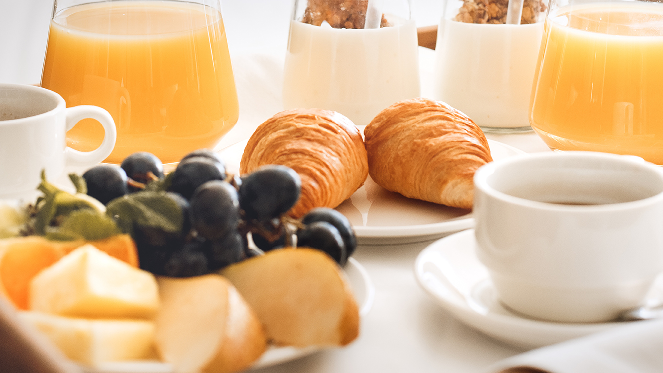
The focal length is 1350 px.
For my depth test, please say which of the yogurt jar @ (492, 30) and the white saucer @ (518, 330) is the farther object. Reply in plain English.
It would be the yogurt jar.
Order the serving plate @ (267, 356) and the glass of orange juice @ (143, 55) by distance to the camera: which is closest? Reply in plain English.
Pretty sure it's the serving plate.
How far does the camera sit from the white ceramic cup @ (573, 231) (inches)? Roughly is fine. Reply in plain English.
Maybe 22 inches.
